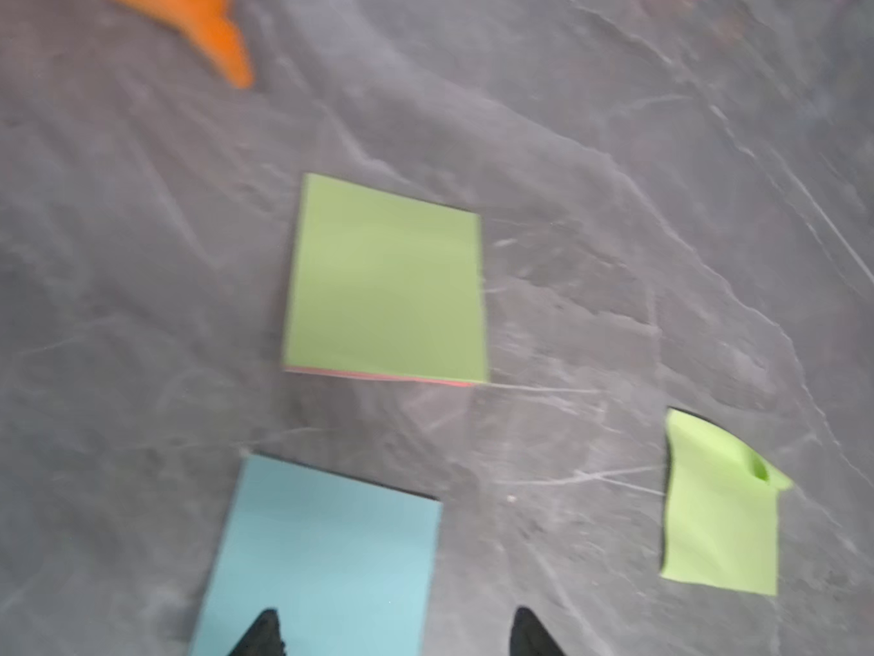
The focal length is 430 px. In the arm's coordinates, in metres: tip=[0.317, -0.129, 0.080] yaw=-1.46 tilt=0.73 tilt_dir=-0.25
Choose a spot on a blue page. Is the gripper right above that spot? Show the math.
Blue page: at (328, 542)
Going straight down, the gripper lands at: (349, 571)
Offset right in the picture ≈ -0.009 m
Offset up in the picture ≈ 0.010 m
Picture right, in the arm's axes = (cos(yaw), sin(yaw)) = (cos(-1.46), sin(-1.46)) = (0.111, -0.994)
Picture up, in the arm's axes = (-sin(yaw), cos(yaw)) = (0.994, 0.111)
Move = offset right · picture right + offset up · picture up = -0.009 · (0.111, -0.994) + 0.010 · (0.994, 0.111) = (0.009, 0.010) m
New position = tip + move = (0.317, -0.129) + (0.009, 0.010) = (0.326, -0.119) m
Distance to move = √(0.009² + 0.010²) = 0.013 m
Lined up (within 0.02 m)? 0.013 < 0.02, so yes
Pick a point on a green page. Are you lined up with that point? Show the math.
Green page: at (388, 295)
Going straight down, the gripper lands at: (349, 571)
Offset right in the picture ≈ 0.011 m
Offset up in the picture ≈ 0.097 m
Picture right, in the arm's axes = (cos(yaw), sin(yaw)) = (cos(-1.46), sin(-1.46)) = (0.111, -0.994)
Picture up, in the arm's axes = (-sin(yaw), cos(yaw)) = (0.994, 0.111)
Move = offset right · picture right + offset up · picture up = 0.011 · (0.111, -0.994) + 0.097 · (0.994, 0.111) = (0.098, 0.000) m
New position = tip + move = (0.317, -0.129) + (0.098, 0.000) = (0.415, -0.129) m
Distance to move = √(0.098² + 0.000²) = 0.098 m
Lined up (within 0.02 m)? 0.098 ≥ 0.02, so no
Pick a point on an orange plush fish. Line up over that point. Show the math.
Orange plush fish: at (216, 29)
Going straight down, the gripper lands at: (349, 571)
Offset right in the picture ≈ -0.055 m
Offset up in the picture ≈ 0.166 m
Picture right, in the arm's axes = (cos(yaw), sin(yaw)) = (cos(-1.46), sin(-1.46)) = (0.111, -0.994)
Picture up, in the arm's axes = (-sin(yaw), cos(yaw)) = (0.994, 0.111)
Move = offset right · picture right + offset up · picture up = -0.055 · (0.111, -0.994) + 0.166 · (0.994, 0.111) = (0.159, 0.073) m
New position = tip + move = (0.317, -0.129) + (0.159, 0.073) = (0.476, -0.056) m
Distance to move = √(0.159² + 0.073²) = 0.175 m
Lined up before the move (within 0.02 m)? 0.175 ≥ 0.02, so no
